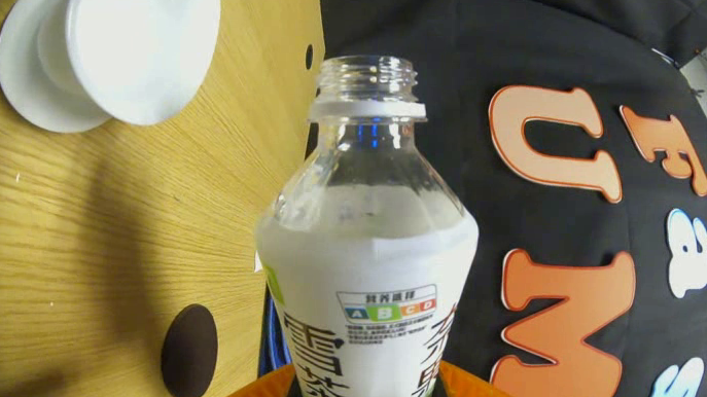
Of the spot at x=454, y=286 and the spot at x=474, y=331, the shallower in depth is the spot at x=454, y=286.
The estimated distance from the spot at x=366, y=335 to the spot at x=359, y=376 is 0.019 metres.
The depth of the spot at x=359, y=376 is 0.077 metres.
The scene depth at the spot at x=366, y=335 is 0.070 metres.
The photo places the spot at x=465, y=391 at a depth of 0.095 metres.
